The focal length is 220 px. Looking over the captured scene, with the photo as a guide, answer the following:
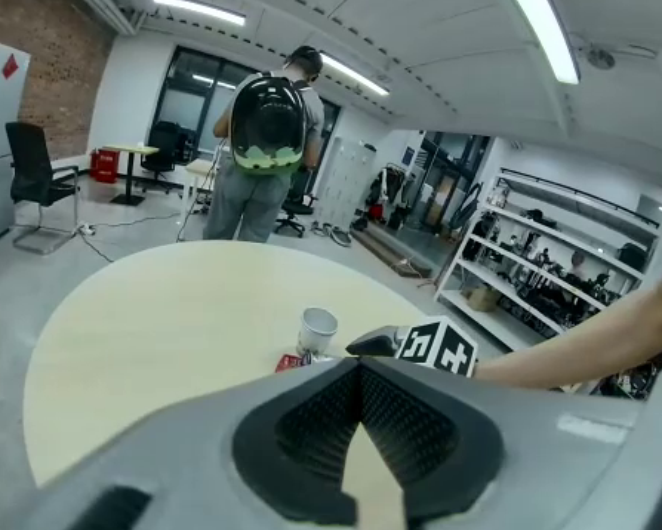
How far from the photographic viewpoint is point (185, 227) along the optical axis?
8.551 feet

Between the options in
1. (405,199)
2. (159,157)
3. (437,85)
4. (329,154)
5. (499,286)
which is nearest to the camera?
(499,286)

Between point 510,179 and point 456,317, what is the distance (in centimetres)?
186.0

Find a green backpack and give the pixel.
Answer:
[267, 144]

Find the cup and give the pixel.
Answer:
(317, 330)

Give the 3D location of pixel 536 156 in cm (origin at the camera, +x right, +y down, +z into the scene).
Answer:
(679.9, -360.4, 518.4)

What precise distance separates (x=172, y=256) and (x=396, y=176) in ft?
18.83

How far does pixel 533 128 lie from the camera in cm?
210.3

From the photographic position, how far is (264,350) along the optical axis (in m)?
0.41

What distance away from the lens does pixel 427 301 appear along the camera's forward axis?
9.219 ft

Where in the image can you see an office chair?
[36, 173]

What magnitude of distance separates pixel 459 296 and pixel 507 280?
69.3cm

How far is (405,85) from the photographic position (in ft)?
8.70

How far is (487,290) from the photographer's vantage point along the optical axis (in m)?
2.36

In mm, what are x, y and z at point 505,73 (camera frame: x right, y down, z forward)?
(1900, -2143, 1545)

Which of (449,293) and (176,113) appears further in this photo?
(176,113)

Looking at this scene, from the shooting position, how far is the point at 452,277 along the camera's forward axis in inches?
135.97

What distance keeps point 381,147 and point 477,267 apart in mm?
4132

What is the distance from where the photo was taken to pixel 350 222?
209.77 inches

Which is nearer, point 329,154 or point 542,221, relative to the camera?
point 542,221
